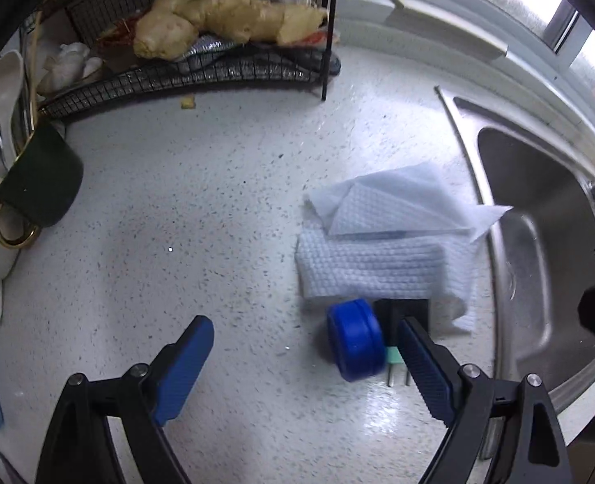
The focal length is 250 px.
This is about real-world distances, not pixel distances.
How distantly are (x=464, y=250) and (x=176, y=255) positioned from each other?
0.694 feet

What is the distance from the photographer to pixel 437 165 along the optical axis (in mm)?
217

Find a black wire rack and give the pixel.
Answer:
(217,75)

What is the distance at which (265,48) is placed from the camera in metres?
0.189

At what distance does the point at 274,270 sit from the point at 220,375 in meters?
0.085

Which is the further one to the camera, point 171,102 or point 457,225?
point 171,102

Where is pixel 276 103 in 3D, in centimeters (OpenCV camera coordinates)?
(-2.2, -14.6, 23.5)

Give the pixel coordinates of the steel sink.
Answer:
(546, 260)

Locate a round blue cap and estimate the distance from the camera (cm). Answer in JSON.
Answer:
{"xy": [355, 344], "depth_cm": 12.1}

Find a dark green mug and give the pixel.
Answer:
(41, 186)

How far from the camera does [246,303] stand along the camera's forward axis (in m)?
0.168

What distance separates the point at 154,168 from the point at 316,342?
0.208 metres

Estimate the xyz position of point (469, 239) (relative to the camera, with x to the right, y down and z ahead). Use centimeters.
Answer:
(12.3, -0.2, 14.9)

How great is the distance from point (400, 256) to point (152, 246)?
0.184 m

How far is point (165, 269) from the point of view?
0.568 feet

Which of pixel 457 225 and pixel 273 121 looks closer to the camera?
pixel 457 225

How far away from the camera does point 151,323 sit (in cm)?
15.8

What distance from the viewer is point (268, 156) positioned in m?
0.210

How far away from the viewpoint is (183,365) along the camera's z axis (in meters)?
0.077

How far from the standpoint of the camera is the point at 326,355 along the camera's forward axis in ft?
0.518

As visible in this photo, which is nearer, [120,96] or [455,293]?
[455,293]
